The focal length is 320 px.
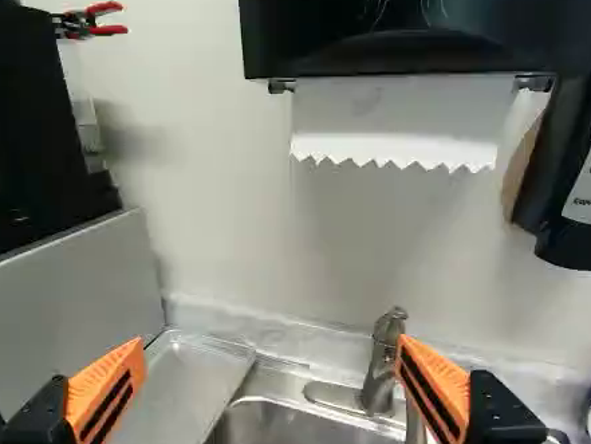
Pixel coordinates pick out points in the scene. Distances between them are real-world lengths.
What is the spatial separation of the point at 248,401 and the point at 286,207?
1.208ft

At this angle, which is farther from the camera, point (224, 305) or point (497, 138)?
point (224, 305)

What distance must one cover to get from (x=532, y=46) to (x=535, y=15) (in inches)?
0.80

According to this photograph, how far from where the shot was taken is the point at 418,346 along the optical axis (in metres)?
0.16

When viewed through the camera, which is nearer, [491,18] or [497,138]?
[491,18]

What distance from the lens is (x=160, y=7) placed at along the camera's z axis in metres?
0.54

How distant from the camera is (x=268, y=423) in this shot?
55.1cm

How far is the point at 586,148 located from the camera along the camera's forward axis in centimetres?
38.4

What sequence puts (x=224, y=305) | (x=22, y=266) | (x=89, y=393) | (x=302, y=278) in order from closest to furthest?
(x=89, y=393), (x=22, y=266), (x=302, y=278), (x=224, y=305)

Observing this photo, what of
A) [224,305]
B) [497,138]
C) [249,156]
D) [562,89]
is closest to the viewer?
[497,138]

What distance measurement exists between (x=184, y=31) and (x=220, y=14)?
0.07 m

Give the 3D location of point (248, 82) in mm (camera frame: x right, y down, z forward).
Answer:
(-78, -218, 540)

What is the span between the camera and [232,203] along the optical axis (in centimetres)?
61.5

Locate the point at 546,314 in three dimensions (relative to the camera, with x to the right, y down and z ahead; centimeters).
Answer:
(40.4, 15.2, 52.8)

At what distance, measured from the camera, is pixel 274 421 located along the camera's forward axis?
0.55 metres

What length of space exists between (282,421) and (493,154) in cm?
52.8

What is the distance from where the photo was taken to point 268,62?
0.33m

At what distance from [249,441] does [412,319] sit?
1.271 ft

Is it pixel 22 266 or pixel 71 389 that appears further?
pixel 22 266

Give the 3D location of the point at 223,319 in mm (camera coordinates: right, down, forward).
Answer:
(-164, 220, 679)

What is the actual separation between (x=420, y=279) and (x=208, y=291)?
17.32 inches

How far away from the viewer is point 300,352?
0.65 metres

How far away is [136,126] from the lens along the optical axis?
0.62 m
